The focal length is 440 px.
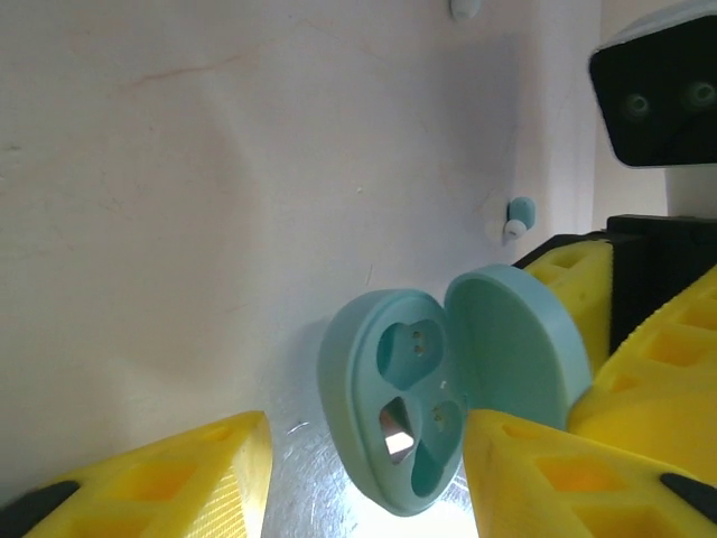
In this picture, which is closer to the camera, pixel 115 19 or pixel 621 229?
pixel 115 19

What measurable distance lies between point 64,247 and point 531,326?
0.284 ft

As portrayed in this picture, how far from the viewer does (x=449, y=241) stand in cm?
19.6

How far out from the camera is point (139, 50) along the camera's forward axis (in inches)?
2.99

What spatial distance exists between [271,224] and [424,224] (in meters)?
0.083

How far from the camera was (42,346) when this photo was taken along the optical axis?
0.066m

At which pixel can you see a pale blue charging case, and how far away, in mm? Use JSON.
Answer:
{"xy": [387, 404], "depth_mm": 101}

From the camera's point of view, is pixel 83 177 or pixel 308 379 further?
pixel 308 379

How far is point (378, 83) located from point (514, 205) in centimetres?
15.2

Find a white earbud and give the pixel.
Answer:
[462,8]

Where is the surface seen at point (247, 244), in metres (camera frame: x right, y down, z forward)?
(-0.025, -0.005, 0.099)

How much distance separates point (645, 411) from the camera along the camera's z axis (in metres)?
0.085

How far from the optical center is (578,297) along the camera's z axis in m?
0.132

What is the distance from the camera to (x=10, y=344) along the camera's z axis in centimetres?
6.3

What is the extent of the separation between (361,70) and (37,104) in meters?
0.090

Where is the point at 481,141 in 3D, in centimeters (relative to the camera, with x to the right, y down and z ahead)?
(6.2, -6.4, 22.1)

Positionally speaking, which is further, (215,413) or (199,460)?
(215,413)

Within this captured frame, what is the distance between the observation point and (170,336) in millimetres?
84

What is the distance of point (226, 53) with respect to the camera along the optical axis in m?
0.091
